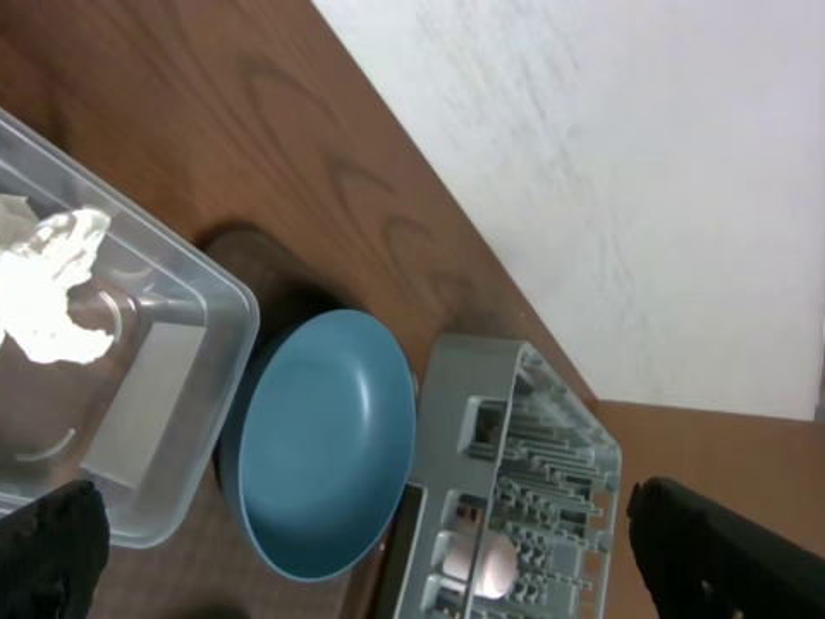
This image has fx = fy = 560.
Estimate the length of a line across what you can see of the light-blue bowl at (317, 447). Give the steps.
Actual span ≈ 19.8 cm
Edges: (275, 569), (364, 315)
Apparent span = √((364 − 275)² + (569 − 315)²) = 269 px
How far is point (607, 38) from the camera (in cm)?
42.2
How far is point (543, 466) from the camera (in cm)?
80.8
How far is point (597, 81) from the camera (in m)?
0.459
